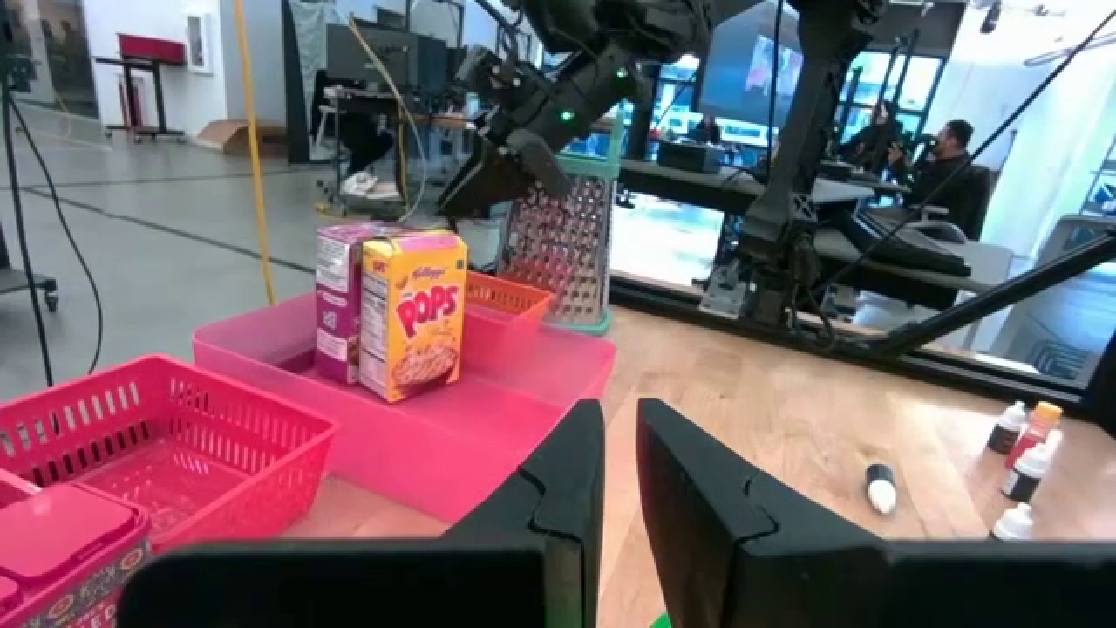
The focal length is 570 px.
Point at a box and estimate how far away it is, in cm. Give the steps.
Position in the image: (415, 267)
Opposite edges: (410, 395), (416, 233)
Size in pixels = sqrt((416 - 410)**2 + (395 - 233)**2) = 162 px
Real size ~ 12.8 cm
Distance = focal length * real size / size in pixels = 570 * 12.8 / 162 = 45.0 cm
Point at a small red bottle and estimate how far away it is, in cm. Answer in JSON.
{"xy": [1048, 412], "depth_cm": 45.5}
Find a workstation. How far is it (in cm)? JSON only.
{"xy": [726, 334], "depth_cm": 70.6}
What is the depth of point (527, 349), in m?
0.48
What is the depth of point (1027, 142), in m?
3.33
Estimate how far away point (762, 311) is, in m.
0.71
